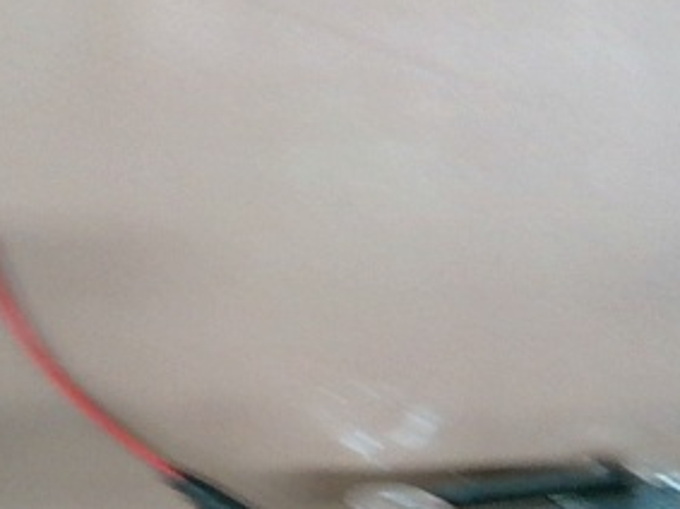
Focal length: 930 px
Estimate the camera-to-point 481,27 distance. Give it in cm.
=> 34.5 cm
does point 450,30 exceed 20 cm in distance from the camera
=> yes
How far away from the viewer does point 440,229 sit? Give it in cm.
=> 35.2 cm
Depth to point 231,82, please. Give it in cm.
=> 33.5 cm
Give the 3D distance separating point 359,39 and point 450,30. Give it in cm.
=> 3.5 cm
